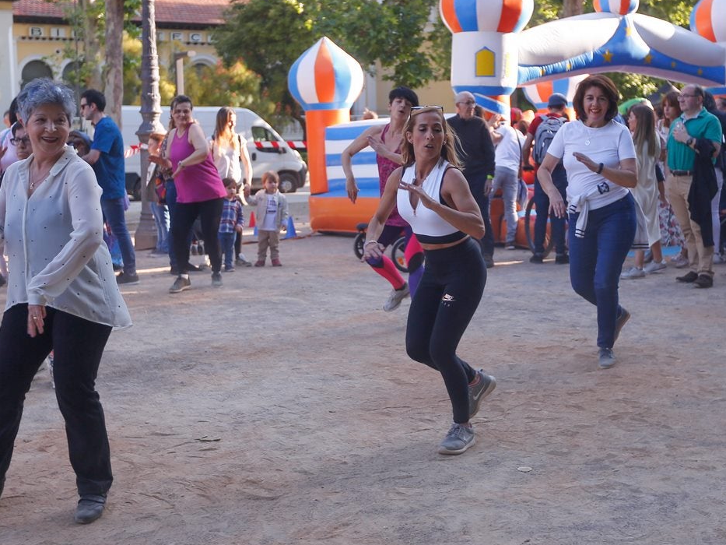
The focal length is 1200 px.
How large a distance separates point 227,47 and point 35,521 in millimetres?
39601

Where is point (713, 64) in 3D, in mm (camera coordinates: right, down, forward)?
(5120, -3042, 17311)

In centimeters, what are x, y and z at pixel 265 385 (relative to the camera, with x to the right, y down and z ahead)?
(-57, 67, 713)

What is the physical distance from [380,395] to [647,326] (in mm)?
2926

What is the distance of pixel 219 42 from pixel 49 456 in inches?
1552

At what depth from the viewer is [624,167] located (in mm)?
7147

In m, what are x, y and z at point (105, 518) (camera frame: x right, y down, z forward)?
(-1.01, 0.97, 4.78)

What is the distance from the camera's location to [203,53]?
48865 millimetres

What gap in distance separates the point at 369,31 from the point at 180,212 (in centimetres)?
1608

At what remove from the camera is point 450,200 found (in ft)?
18.5

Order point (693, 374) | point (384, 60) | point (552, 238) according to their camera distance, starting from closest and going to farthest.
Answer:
point (693, 374)
point (552, 238)
point (384, 60)

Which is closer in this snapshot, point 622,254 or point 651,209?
point 622,254

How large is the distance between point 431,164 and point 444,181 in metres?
0.15

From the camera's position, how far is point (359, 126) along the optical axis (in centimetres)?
1576

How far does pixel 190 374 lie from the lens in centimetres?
748

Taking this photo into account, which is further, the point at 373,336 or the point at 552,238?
the point at 552,238

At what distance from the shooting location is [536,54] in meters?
14.9

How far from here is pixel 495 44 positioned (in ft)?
46.2

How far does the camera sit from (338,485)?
202 inches

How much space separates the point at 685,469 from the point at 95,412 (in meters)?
2.54

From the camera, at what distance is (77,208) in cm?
477

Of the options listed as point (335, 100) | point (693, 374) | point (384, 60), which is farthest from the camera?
point (384, 60)
